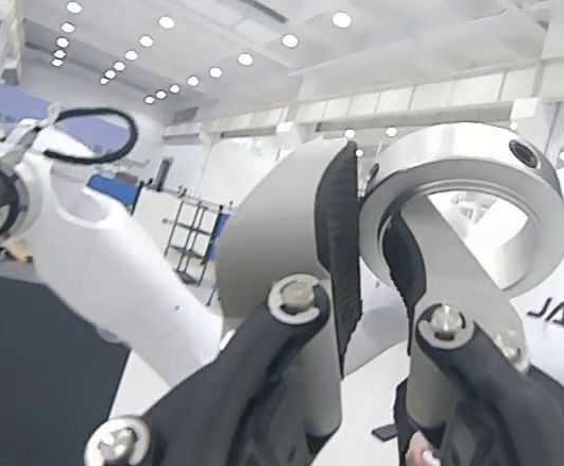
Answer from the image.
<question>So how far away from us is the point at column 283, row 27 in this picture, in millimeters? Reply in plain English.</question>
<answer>The z-distance from the camera to the point at column 283, row 27 is 7987 mm.</answer>
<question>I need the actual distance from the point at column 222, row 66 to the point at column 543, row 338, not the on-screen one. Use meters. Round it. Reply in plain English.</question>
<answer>The real-world distance between the point at column 222, row 66 and the point at column 543, row 338 is approximately 9.11 m.</answer>
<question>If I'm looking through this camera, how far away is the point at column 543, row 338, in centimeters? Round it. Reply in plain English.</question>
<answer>The distance between the lens and the point at column 543, row 338 is 23 cm.</answer>
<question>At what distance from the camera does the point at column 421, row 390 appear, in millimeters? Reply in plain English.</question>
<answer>The depth of the point at column 421, row 390 is 91 mm.</answer>
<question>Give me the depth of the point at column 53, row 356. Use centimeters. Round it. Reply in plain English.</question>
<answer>The point at column 53, row 356 has a depth from the camera of 114 cm.</answer>
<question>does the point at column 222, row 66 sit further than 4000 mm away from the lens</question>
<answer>Yep</answer>
